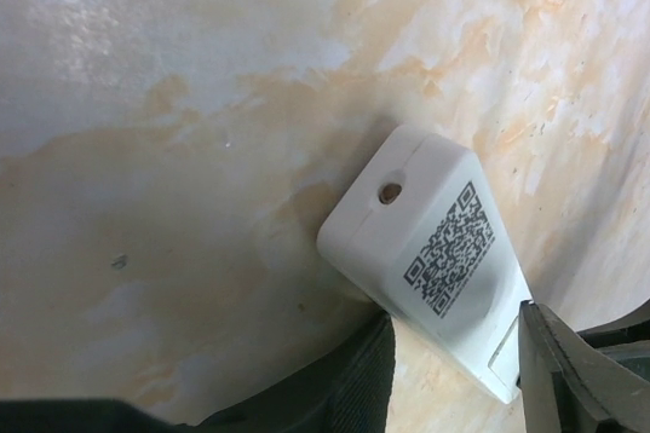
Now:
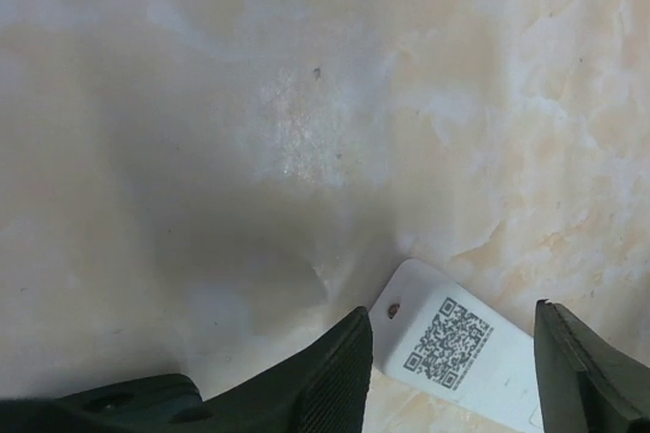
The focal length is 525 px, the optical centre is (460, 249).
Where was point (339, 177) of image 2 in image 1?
out of view
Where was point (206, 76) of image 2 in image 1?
out of view
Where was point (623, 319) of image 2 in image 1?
[555, 191]
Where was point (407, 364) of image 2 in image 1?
moved
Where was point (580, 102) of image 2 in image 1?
out of view
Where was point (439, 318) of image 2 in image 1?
moved
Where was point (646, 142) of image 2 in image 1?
out of view
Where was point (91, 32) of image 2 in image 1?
out of view
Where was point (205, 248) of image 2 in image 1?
out of view
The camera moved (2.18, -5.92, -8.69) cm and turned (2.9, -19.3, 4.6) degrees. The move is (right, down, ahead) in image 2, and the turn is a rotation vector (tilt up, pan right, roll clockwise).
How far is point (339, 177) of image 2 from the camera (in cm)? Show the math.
In image 1: out of view, so can't triangulate
Depth ≈ 14.7 cm
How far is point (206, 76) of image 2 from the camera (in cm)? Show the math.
In image 1: out of view, so can't triangulate
Depth ≈ 11.8 cm
